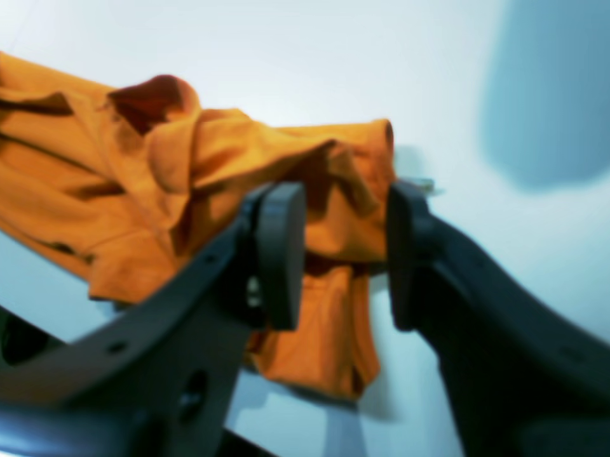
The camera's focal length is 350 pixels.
the spot at pixel (42, 221) camera distance (mm): 272
the spot at pixel (381, 330) depth (from camera) (mm): 187
measured depth of the spot at pixel (225, 258) (mm): 85
distance the spot at pixel (42, 221) to the spot at pixel (306, 372) (mm): 225
distance camera to the spot at pixel (58, 207) (mm): 268
distance camera to the spot at pixel (38, 23) (mm): 345
